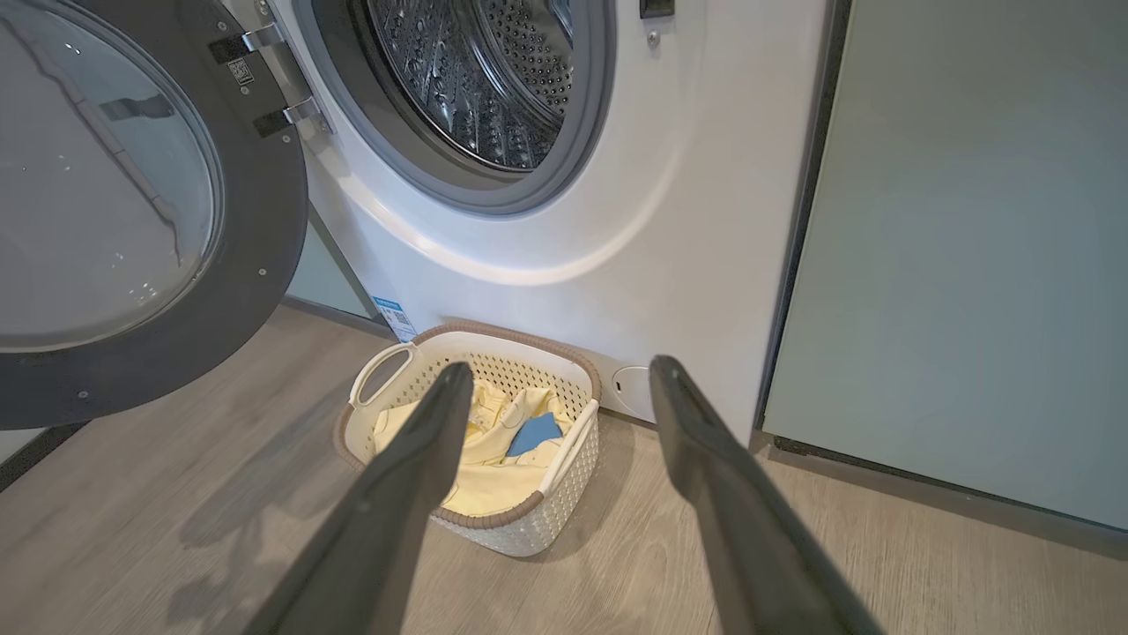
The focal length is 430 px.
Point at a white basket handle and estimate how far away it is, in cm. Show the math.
Pixel: (354, 395)
Edge pixels: (349, 403), (410, 342)
Size in the image = sqrt((410 - 349)**2 + (403 - 342)**2) = 86 px
Physical size ~ 10.5 cm
Depth = focal length * physical size / size in the image = 430 * 10.5 / 86 = 52.5 cm
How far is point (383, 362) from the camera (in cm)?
56.9
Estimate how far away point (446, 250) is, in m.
0.530
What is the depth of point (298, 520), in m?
0.583
